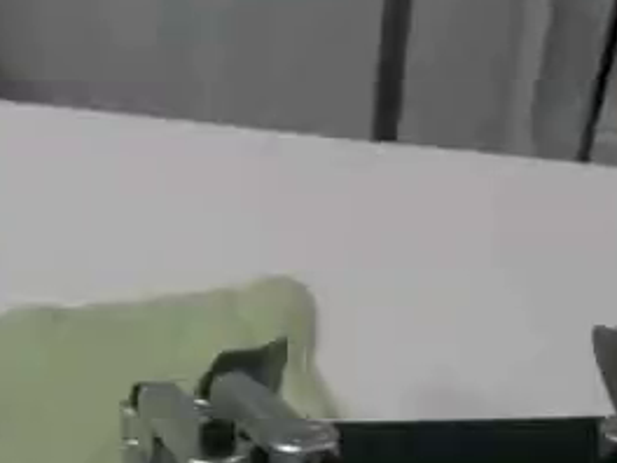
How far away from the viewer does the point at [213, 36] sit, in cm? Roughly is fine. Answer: Estimated at 178 cm.
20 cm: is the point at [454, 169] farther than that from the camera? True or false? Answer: True
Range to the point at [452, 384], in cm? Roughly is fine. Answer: Its depth is about 33 cm.
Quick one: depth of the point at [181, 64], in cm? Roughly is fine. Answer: It's about 182 cm away.
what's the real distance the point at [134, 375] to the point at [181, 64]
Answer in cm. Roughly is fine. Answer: Approximately 158 cm.
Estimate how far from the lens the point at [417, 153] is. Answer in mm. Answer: About 494 mm.
